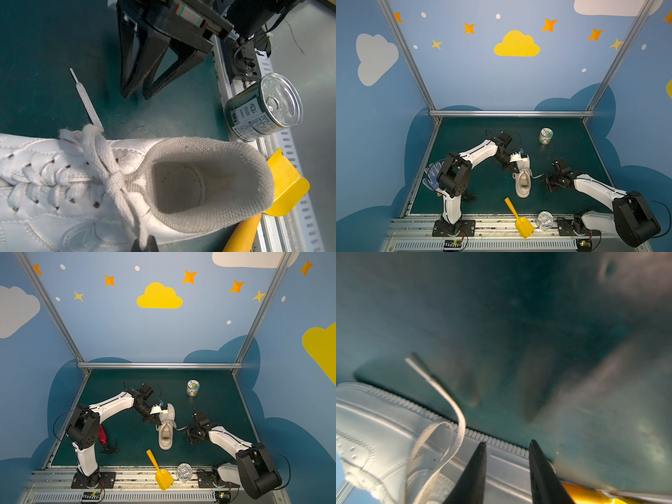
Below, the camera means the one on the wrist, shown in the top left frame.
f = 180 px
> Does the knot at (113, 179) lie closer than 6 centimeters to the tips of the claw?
Yes.
